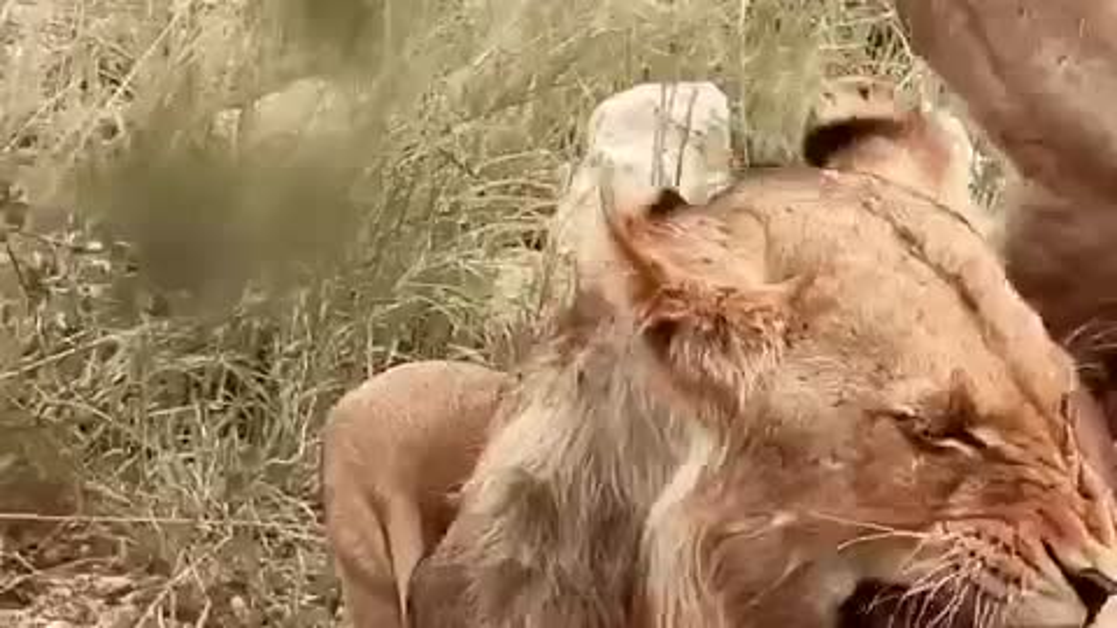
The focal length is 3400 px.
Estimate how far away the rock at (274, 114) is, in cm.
349.7
